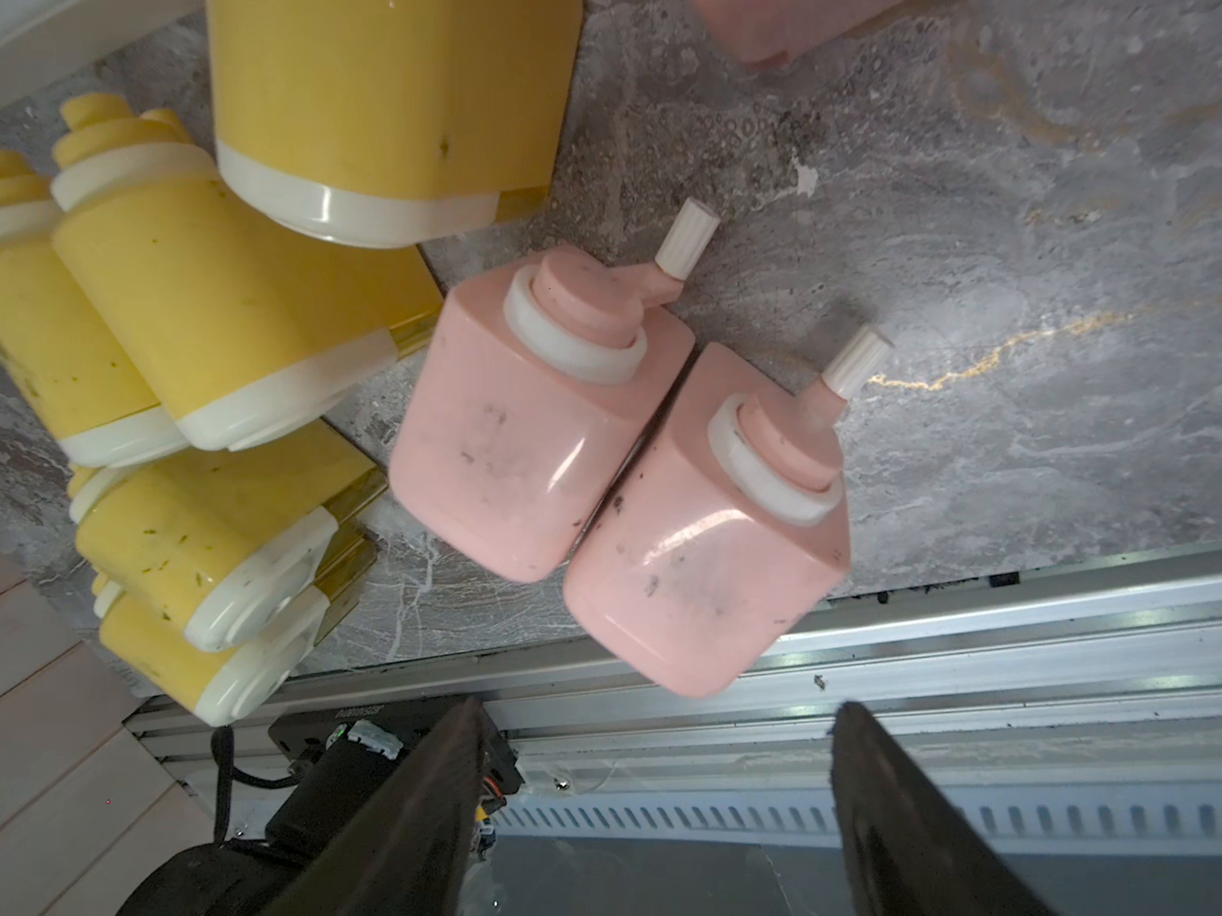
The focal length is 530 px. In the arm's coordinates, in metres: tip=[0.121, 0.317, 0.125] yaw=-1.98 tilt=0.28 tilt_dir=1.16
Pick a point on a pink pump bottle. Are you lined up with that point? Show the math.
Pink pump bottle: pixel (715, 547)
Spot straight below the gripper: (706, 596)
Offset right in the picture: about 0.001 m
Offset up in the picture: about 0.013 m
Picture right, in the arm's axes = (cos(yaw), sin(yaw)) = (cos(-1.98), sin(-1.98)) = (-0.398, -0.917)
Picture up, in the arm's axes = (-sin(yaw), cos(yaw)) = (0.917, -0.398)
Move = offset right * picture right + offset up * picture up = 0.001 * (-0.398, -0.917) + 0.013 * (0.917, -0.398) = (0.012, -0.006) m
New position = tip + move = (0.121, 0.317) + (0.012, -0.006) = (0.133, 0.311) m
Distance to move = sqrt(0.012^2 + (-0.006)^2) = 0.013 m
Lined up (within 0.02 m)? 0.013 < 0.02, so yes
